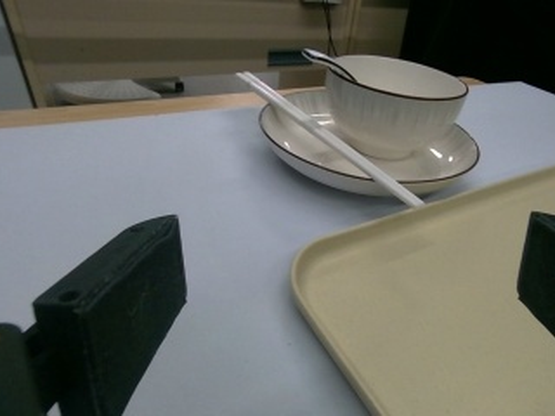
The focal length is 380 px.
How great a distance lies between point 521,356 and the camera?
0.550 feet

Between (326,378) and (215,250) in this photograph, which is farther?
(215,250)

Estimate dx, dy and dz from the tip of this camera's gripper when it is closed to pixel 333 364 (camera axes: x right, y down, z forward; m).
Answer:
(0.005, 0.061, 0.051)

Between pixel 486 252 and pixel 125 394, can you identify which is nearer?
pixel 125 394

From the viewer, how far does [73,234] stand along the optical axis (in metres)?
0.223

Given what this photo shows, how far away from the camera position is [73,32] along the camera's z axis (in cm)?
115.7

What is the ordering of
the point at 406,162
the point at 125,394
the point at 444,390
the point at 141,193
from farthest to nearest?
the point at 406,162 > the point at 141,193 > the point at 444,390 > the point at 125,394

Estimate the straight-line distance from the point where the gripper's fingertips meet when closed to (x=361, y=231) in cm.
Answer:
11.5

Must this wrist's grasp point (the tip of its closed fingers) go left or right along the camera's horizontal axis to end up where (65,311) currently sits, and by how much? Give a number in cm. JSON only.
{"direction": "left", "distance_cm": 5.1}

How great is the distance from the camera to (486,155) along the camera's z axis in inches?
13.85

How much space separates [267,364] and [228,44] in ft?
4.491

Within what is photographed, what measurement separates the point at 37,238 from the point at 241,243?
0.112 meters

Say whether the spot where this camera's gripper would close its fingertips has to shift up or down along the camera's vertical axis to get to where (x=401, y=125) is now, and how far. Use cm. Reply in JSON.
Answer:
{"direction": "up", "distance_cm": 6.7}

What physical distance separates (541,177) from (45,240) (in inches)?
14.47

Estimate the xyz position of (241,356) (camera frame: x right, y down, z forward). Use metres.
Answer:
(-0.015, 0.064, 0.165)

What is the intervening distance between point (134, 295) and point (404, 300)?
155mm

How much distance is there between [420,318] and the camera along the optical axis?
0.183 metres

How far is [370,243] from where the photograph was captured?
22.4 centimetres

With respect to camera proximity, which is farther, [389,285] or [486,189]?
[486,189]

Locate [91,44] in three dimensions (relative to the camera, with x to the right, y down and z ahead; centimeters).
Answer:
(-56.1, -49.7, 119.2)

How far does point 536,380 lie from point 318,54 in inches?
8.95

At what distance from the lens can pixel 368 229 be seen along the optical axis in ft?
0.737

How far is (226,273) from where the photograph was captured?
205mm

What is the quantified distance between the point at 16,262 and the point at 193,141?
0.163 metres

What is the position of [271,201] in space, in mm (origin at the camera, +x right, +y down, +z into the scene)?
(-3, -4, 262)

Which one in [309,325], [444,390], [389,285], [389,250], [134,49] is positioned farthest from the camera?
[134,49]

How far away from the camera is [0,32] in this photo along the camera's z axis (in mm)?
1112
